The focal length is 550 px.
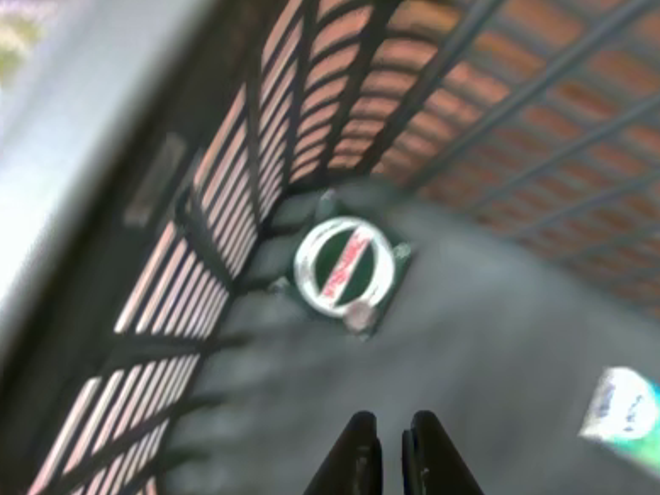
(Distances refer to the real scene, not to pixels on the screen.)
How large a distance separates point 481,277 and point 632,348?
130 millimetres

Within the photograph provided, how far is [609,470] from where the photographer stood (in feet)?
1.180

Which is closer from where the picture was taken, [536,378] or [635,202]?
[635,202]

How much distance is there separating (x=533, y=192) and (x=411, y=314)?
4.25 inches

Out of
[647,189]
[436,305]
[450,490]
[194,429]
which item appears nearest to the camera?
[450,490]

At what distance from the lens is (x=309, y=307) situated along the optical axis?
328 mm

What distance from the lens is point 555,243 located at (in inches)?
13.23

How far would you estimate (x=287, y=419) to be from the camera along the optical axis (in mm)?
321

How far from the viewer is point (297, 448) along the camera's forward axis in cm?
32.0

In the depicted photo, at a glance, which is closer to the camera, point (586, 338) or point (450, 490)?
point (450, 490)

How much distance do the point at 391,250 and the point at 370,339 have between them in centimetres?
5.7

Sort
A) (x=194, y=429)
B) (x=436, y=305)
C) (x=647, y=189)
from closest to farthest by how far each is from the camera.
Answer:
(x=647, y=189) < (x=194, y=429) < (x=436, y=305)

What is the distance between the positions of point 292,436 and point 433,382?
92 millimetres

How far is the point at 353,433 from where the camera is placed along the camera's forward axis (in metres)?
0.086

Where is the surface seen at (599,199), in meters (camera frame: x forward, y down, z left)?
(0.272, -0.025, -0.140)

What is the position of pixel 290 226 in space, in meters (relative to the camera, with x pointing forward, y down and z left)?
(0.336, -0.013, 0.022)

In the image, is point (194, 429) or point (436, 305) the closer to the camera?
point (194, 429)

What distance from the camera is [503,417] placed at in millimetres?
348

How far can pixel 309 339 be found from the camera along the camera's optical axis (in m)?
0.329

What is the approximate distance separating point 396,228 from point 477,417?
0.434 feet

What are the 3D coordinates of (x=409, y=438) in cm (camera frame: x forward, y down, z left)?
(8.4, 3.0, -1.2)

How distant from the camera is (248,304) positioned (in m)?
0.325

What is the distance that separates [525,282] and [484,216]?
0.202 ft
